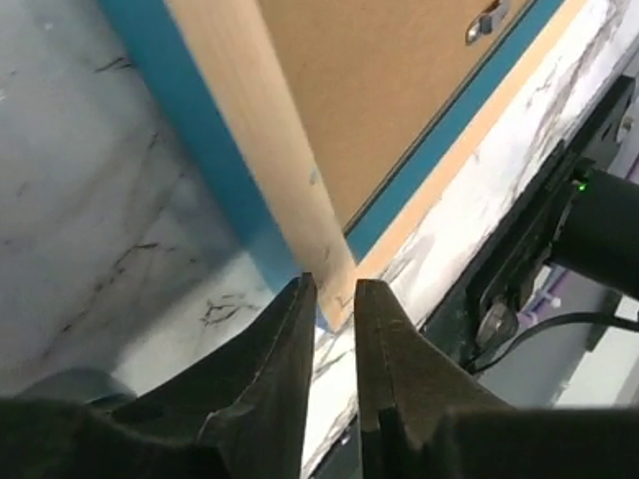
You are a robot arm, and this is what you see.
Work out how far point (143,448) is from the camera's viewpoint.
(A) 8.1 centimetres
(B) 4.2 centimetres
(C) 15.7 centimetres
(B) 4.2 centimetres
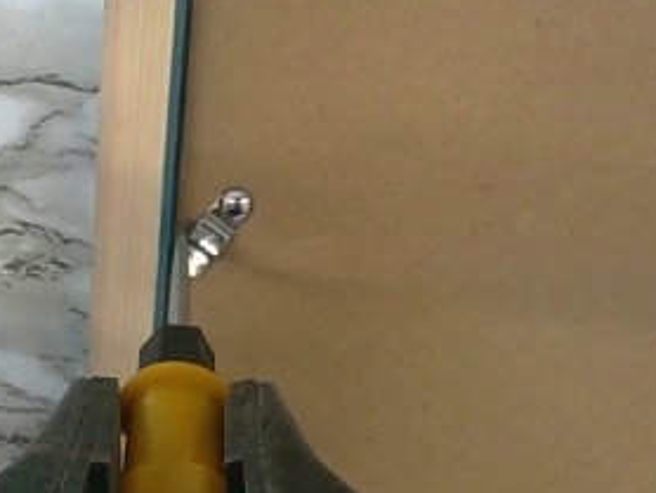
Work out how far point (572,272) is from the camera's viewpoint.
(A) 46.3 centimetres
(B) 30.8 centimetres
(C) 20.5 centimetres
(C) 20.5 centimetres
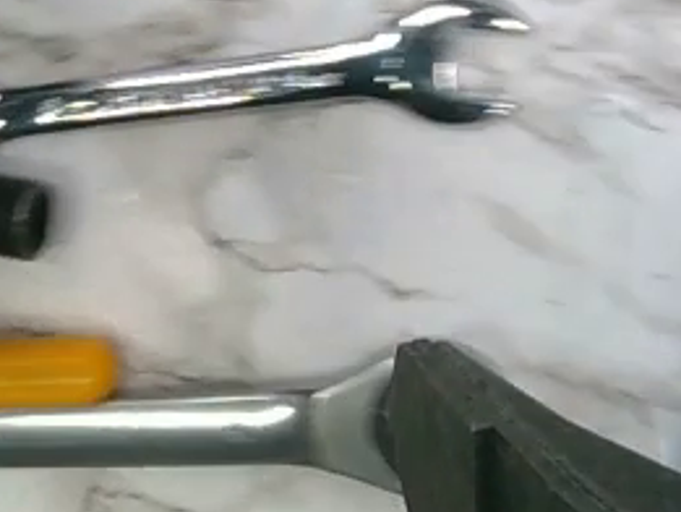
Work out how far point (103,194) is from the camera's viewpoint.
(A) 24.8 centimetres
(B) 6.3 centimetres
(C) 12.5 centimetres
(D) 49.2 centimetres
(A) 24.8 centimetres
